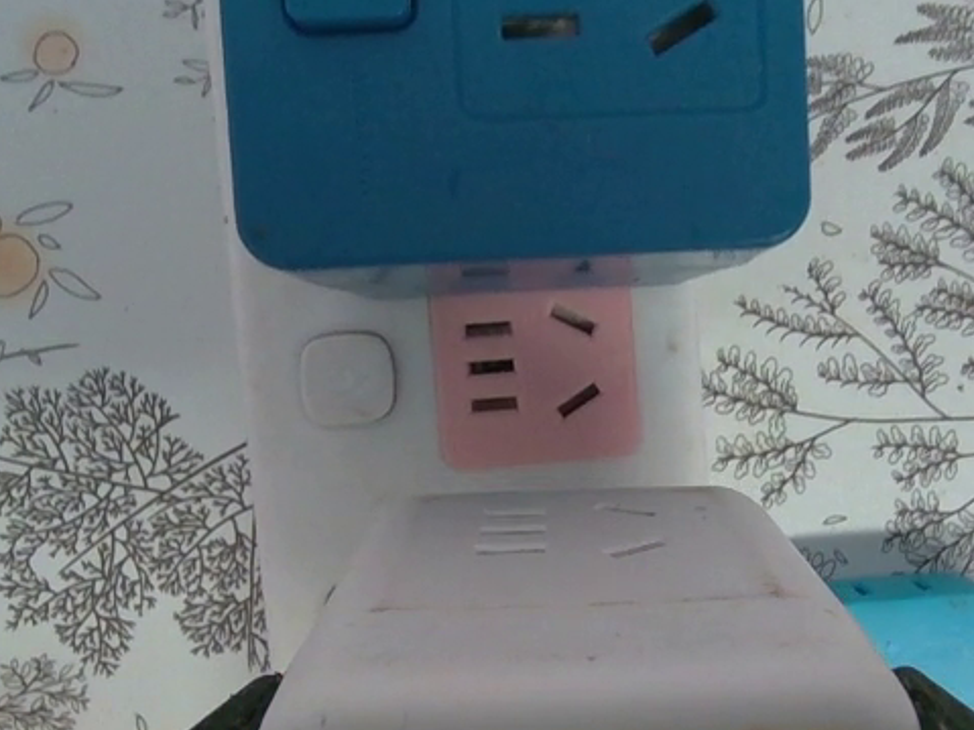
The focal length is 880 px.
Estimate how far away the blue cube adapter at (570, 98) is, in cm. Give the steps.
Actual size ≈ 5.8 cm
Opposite edges: (228, 98), (806, 98)
Apparent size = 806 - 228 = 578 px
Distance from the camera = focal length * actual size / apparent size = 880 * 5.8 / 578 = 8.8 cm
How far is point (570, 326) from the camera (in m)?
0.149
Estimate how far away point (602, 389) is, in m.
0.150
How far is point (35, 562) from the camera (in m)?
0.175
